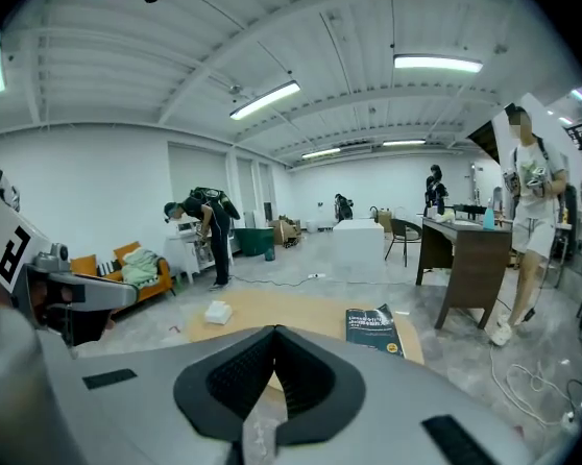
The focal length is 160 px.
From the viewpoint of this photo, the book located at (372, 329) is 45.5 centimetres away.
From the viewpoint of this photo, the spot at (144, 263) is 143.4 centimetres away.
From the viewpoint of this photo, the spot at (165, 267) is 158.4 centimetres away.
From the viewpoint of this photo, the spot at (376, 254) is 217.6 centimetres away.
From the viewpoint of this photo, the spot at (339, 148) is 439.3 centimetres away.
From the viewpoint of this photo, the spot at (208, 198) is 178.7 centimetres away.
